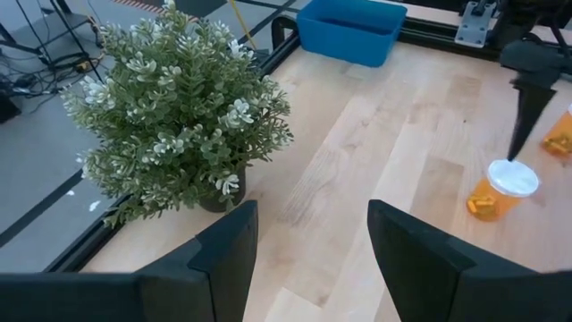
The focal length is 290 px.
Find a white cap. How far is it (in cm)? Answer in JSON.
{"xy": [513, 179], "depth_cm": 29.2}
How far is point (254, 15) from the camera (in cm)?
254.8
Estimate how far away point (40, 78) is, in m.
2.09
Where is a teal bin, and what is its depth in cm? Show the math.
Pixel: (356, 37)
Edge pixels: (297, 21), (396, 37)
Apparent size = sqrt((396 - 297)**2 + (37 - 21)**2) = 100 px
Actual size ~ 18.2 cm
Depth = focal length * actual size / apparent size = 290 * 18.2 / 100 = 52.8 cm
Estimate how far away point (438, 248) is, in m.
0.07
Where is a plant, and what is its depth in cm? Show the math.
Pixel: (183, 113)
Edge pixels: (143, 20), (206, 197)
Apparent size = sqrt((206 - 143)**2 + (197 - 20)**2) = 188 px
Actual size ~ 14.1 cm
Depth = focal length * actual size / apparent size = 290 * 14.1 / 188 = 21.8 cm
